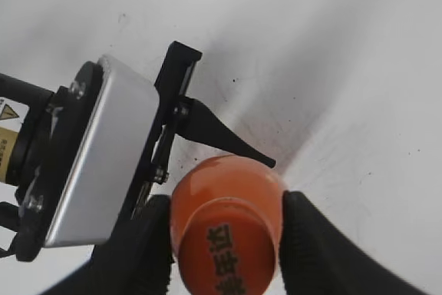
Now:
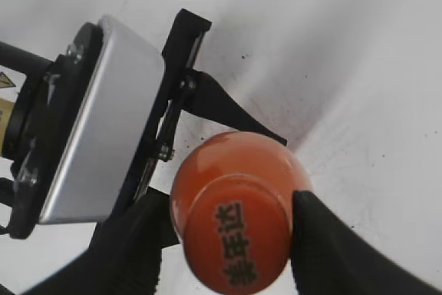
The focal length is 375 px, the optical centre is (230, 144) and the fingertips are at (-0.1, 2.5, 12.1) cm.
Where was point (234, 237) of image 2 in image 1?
[224, 256]
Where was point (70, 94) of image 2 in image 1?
[73, 127]
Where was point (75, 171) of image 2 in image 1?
[78, 197]
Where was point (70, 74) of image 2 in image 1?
[72, 109]
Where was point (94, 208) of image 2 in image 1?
[95, 231]
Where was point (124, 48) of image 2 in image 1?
[122, 85]
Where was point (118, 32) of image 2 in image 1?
[117, 70]
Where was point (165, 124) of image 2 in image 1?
[160, 148]
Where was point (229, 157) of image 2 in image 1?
[220, 180]
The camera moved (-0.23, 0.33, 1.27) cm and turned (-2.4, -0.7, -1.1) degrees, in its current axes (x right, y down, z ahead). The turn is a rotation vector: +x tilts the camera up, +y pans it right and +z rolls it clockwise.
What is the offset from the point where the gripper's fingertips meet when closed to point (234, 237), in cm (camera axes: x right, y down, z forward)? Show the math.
Same point in image 1: (224, 256)
Lens distortion: small
Corrected for the turn = (224, 256) rotated by (2.4, 0.7, 1.1) degrees = (227, 239)
Shift in x = 227 - 234 = -7 px, too small to triangulate
Estimated depth: about 10.1 cm
Right of the camera = (x - centre x) * depth / focal length = (234 - 230) * 10.1 / 375 = 0.1 cm
Down from the camera = (y - centre y) * depth / focal length = (237 - 144) * 10.1 / 375 = 2.5 cm
From the fingertips = (right, down, depth) - fingertips = (0.1, 2.5, 10.1) - (-0.1, 2.5, 12.1) = (0.2, 0.0, -2.0) cm
If I closed now, would that point be between the fingertips? yes
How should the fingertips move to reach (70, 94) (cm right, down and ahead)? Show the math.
Same point in image 1: (73, 127)
Lens distortion: small
Corrected for the turn = (73, 127) rotated by (2.4, 0.7, 1.1) degrees = (78, 108)
Shift in y = 108 - 94 = 14 px
Pixels from centre = 108 - 144 = -36 px
Depth = (focal length * move down - pixels from centre * move ahead) / shift = (375 * 0.33 - (-36) * 1.27) / 14 = (123.75 - (-45.72)) / 14 = 169.47 / 14 = 12.1 cm
Right of the camera = (x - centre x) * depth / focal length = (70 - 230) * 12.1 / 375 = -5.2 cm
Down from the camera = (y - centre y) * depth / focal length = (94 - 144) * 12.1 / 375 = -1.6 cm
From the fingertips = (right, down, depth) - fingertips = (-5.2, -1.6, 12.1) - (-0.1, 2.5, 12.1) = (-5.1, -4.1, 0.0) cm
If I closed now, would that point be between the fingertips? no
